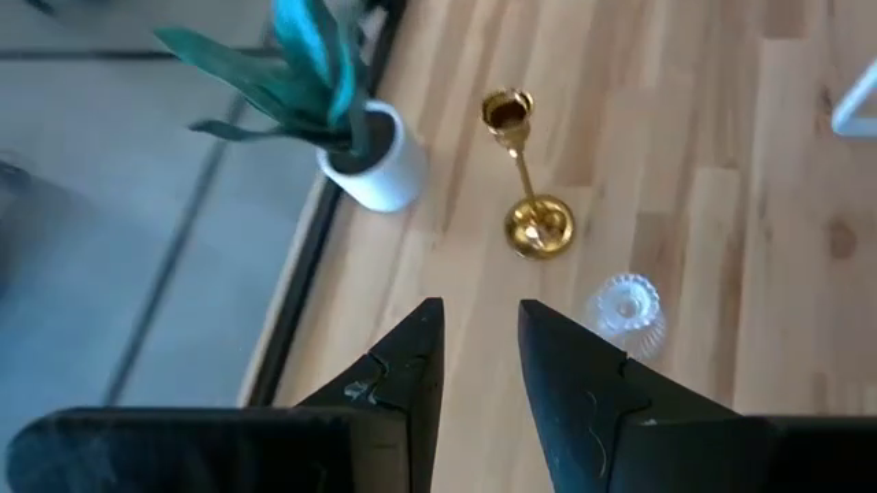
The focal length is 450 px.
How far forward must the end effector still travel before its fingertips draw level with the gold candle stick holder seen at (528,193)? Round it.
Around 26 centimeters forward.

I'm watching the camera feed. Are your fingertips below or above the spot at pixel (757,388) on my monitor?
In the photo, the fingertips are above the spot at pixel (757,388).

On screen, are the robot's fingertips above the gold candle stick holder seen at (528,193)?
No.

